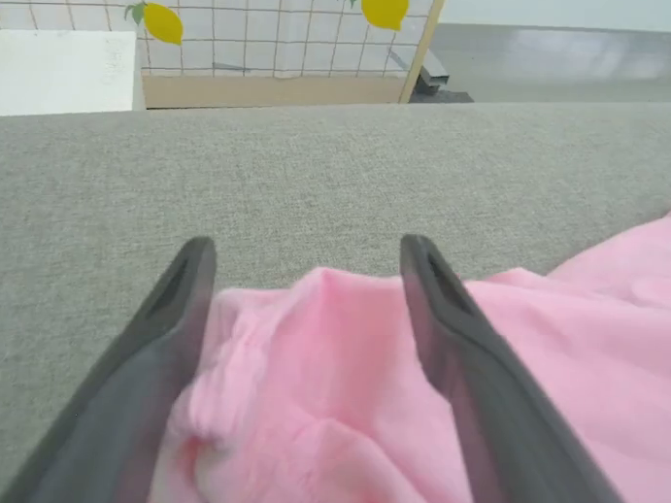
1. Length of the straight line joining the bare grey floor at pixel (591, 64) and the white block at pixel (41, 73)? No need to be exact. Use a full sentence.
The bare grey floor at pixel (591, 64) and the white block at pixel (41, 73) sit about 117 cm from each other.
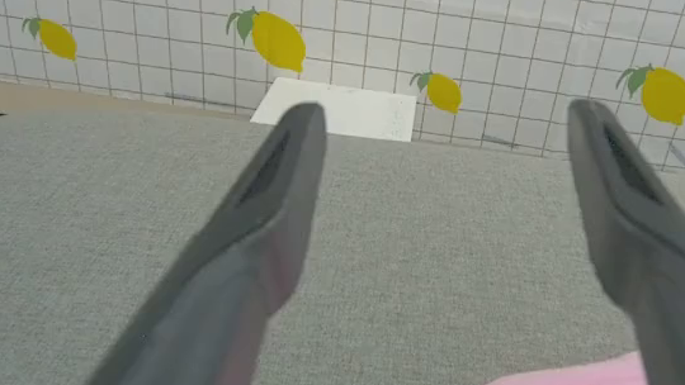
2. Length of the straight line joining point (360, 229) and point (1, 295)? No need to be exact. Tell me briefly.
Point (360, 229) and point (1, 295) sit about 17 cm from each other.
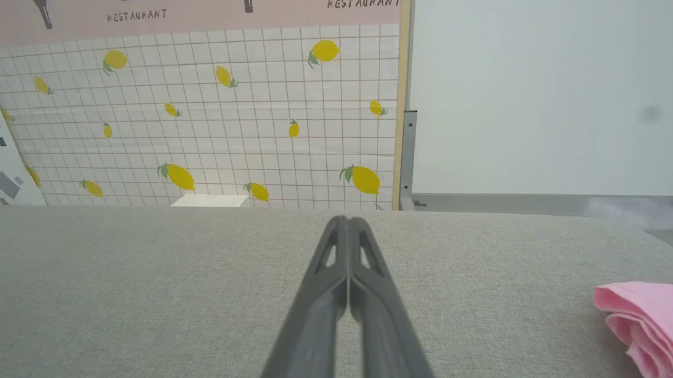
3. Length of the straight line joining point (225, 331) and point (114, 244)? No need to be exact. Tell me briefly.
Point (225, 331) and point (114, 244) sit about 23 cm from each other.
